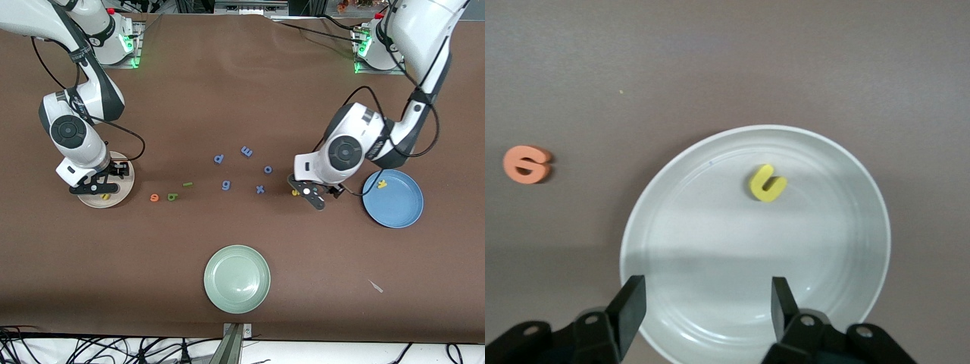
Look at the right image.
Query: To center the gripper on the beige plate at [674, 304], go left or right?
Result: Hmm, left.
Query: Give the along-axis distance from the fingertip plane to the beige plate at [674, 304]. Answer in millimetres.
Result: 59 mm along the approach axis.
